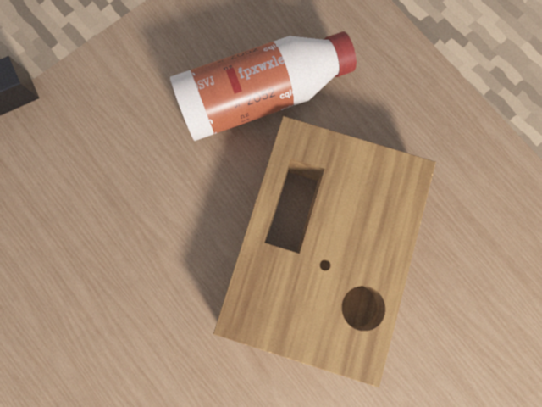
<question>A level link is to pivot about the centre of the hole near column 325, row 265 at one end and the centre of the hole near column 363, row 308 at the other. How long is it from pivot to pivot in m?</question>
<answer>0.036</answer>
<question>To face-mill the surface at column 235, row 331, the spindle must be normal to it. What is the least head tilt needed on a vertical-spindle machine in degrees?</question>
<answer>0</answer>
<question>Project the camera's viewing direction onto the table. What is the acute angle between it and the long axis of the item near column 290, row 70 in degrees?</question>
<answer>66</answer>
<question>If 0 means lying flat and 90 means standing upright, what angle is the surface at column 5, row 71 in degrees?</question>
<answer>0</answer>
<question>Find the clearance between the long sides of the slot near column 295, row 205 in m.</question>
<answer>0.024</answer>
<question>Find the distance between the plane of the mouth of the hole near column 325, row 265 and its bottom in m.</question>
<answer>0.007</answer>
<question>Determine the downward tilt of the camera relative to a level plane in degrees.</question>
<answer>81</answer>
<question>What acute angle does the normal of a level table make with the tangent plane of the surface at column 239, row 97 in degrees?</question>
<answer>53</answer>
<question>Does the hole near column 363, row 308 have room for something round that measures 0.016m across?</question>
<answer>yes</answer>
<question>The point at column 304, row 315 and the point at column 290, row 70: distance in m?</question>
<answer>0.164</answer>
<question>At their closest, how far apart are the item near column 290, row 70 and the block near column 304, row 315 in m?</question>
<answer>0.011</answer>
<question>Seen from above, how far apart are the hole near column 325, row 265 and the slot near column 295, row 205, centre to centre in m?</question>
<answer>0.044</answer>
